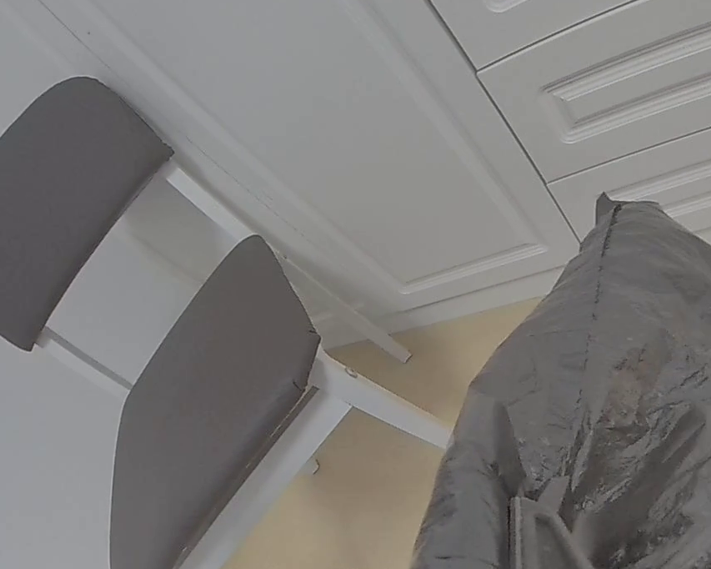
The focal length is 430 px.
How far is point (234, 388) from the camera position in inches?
17.05

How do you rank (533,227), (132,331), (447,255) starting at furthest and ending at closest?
(132,331), (447,255), (533,227)

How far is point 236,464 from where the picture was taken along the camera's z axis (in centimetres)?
37.7

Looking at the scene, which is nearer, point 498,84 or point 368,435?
point 498,84

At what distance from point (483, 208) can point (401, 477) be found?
19.99 inches

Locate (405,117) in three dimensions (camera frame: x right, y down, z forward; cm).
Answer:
(5.4, -20.2, 50.7)

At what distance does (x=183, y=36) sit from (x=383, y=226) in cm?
38.6

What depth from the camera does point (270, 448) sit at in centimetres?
39.7

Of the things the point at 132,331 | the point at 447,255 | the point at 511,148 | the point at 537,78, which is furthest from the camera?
the point at 132,331

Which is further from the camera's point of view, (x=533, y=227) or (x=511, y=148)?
(x=533, y=227)

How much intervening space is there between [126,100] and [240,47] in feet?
0.729

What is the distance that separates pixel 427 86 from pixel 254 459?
42.2 cm

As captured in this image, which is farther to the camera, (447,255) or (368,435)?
(368,435)

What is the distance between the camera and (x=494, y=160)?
521 mm

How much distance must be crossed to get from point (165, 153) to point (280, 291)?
29.6 centimetres

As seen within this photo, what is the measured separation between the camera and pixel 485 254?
67.9cm

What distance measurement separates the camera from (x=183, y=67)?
527 mm

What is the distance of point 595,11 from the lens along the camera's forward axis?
33.0 centimetres

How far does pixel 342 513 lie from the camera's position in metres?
0.821

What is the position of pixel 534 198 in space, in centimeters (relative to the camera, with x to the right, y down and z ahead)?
(24.1, -12.1, 55.1)

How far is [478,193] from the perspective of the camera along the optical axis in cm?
57.4

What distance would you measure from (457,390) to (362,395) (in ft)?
1.311

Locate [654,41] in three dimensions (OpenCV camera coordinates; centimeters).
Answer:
(28.4, -25.4, 32.7)
